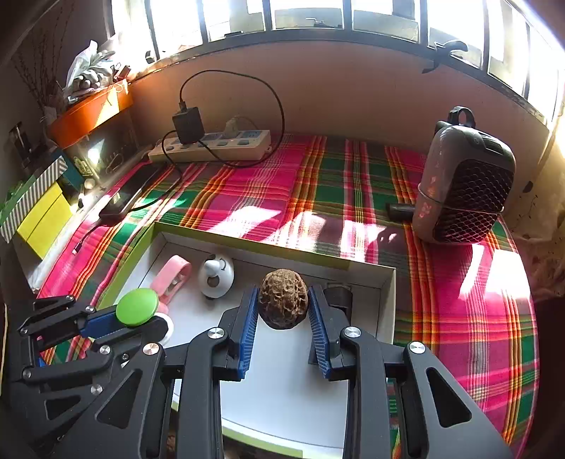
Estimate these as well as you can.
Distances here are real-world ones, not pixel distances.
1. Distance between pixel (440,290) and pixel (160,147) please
530mm
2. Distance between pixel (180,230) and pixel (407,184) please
307mm
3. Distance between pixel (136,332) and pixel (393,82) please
464mm
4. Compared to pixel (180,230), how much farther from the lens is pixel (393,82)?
67mm
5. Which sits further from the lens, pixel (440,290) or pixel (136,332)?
Pixel (440,290)
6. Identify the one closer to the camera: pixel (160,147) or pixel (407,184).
Pixel (407,184)
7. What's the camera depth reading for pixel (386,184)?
278mm
